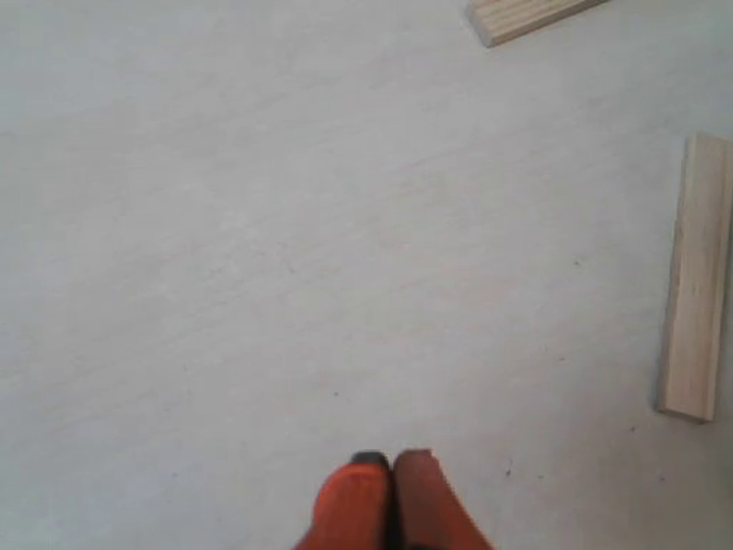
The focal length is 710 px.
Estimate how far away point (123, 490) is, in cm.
20.6
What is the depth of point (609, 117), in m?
0.265
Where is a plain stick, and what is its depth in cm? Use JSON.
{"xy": [694, 275], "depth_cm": 24.5}
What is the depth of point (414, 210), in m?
0.244
